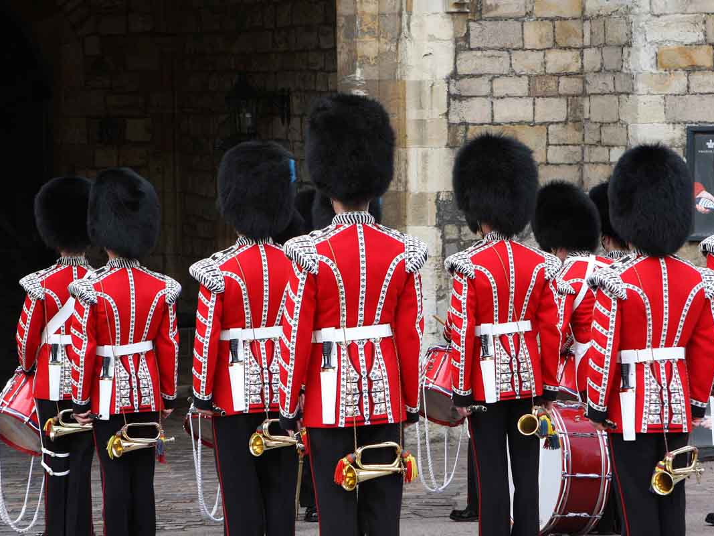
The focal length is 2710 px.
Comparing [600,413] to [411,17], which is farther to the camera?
[411,17]

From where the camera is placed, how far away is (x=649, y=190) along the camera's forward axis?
384 inches

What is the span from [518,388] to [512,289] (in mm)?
379

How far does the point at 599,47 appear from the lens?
16.1m

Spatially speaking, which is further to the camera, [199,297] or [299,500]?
[299,500]

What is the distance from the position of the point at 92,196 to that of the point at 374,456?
265 centimetres

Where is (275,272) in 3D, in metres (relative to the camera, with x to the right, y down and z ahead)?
(-0.30, 0.02, 9.94)

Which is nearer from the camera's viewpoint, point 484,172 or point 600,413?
point 600,413

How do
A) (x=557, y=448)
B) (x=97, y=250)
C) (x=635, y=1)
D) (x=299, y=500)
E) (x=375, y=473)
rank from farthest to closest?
(x=97, y=250) > (x=635, y=1) > (x=299, y=500) > (x=557, y=448) > (x=375, y=473)

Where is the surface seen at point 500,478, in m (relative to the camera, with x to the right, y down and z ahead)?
(0.54, 0.79, 10.14)

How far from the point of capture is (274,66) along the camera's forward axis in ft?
67.0

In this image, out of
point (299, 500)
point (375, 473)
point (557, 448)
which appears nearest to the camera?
point (375, 473)

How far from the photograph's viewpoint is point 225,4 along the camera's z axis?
21442 millimetres

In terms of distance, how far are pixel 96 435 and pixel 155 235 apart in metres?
0.97

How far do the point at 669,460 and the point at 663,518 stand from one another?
26cm

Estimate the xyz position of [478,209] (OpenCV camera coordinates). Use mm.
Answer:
(490, -237, 10951)

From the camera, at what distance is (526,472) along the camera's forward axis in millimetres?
10192

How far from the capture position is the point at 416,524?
1217cm

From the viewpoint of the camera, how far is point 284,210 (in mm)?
10408

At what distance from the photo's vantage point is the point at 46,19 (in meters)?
22.2

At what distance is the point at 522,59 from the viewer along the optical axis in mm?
16261

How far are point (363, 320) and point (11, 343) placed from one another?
1402 centimetres

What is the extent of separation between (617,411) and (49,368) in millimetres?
2795
